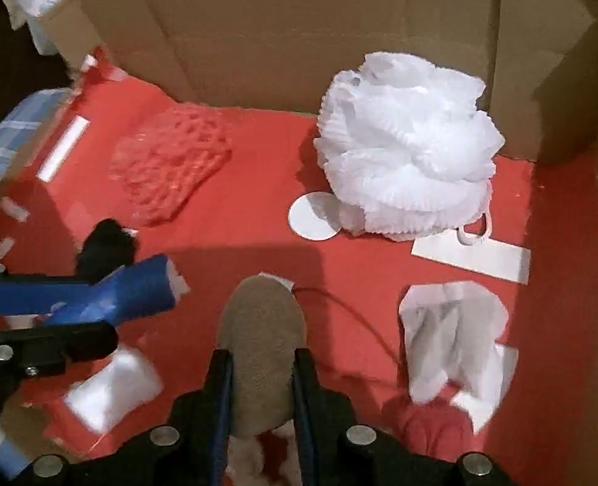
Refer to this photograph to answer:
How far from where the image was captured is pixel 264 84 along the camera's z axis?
24.5cm

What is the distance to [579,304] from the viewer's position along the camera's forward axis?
14.0 centimetres

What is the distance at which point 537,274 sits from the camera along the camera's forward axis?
170 mm

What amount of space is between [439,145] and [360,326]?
9.0cm

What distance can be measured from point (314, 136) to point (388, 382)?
0.522ft

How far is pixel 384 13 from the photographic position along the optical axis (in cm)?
16.7

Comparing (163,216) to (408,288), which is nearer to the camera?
(408,288)

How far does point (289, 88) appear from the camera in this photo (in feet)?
0.792

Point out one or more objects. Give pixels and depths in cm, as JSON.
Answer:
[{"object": "red yarn-like ball", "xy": [435, 427], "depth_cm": 12.6}, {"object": "box", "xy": [324, 5], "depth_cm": 17.5}, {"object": "crumpled white tissue", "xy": [454, 340], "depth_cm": 14.8}]

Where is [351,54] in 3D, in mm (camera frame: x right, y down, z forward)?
(32, -107, 199)

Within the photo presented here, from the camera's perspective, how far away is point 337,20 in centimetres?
18.1

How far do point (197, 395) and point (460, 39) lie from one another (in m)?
0.192

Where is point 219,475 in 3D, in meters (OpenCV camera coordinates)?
(-0.016, 0.051, 0.071)

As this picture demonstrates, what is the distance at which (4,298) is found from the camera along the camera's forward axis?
124mm

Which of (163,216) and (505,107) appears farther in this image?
(163,216)

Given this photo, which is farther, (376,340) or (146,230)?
(146,230)

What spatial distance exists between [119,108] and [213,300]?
183mm

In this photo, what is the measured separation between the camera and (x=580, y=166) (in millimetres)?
174
